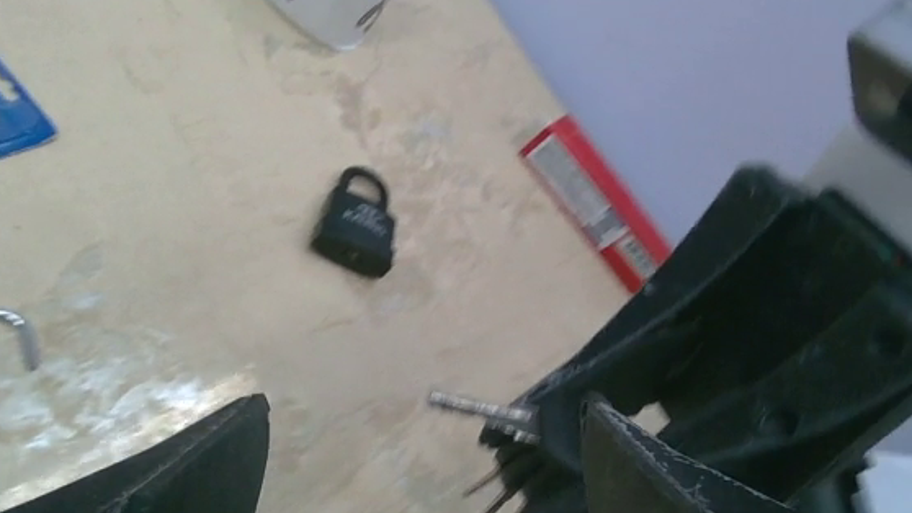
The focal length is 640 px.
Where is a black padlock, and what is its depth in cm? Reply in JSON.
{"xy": [353, 236], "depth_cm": 43.1}
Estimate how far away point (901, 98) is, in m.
0.15
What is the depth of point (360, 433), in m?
0.41
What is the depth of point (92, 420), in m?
0.32
